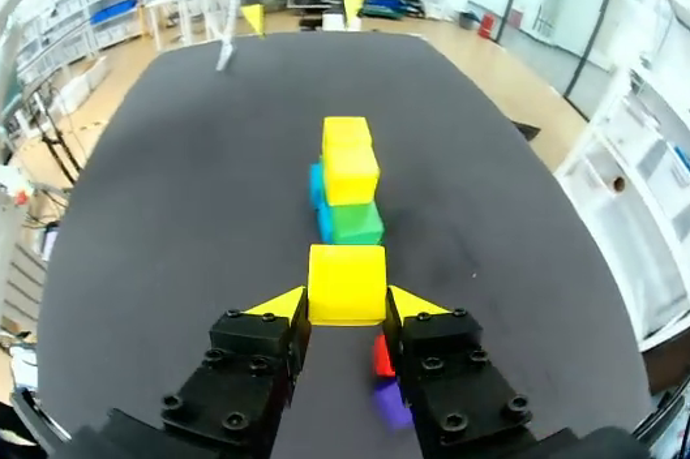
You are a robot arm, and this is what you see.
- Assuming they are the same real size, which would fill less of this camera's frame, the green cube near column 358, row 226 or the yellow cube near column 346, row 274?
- the green cube
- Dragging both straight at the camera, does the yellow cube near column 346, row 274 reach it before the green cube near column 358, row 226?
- yes
